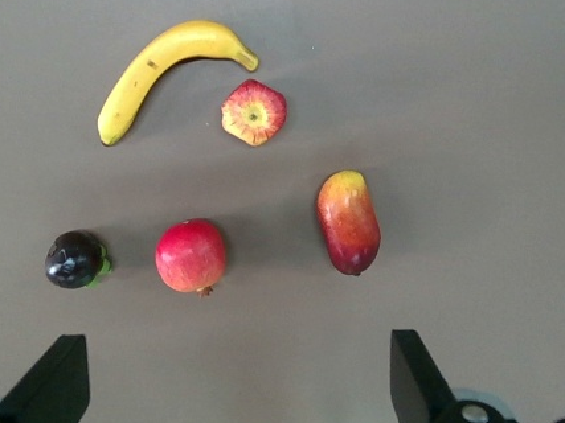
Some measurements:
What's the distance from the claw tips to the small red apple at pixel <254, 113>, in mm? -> ~370 millimeters
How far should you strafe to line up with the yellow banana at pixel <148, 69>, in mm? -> 121 millimeters to the left
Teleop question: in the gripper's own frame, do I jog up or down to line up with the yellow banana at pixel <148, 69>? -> up
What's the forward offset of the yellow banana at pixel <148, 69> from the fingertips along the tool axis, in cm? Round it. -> ~38 centimeters
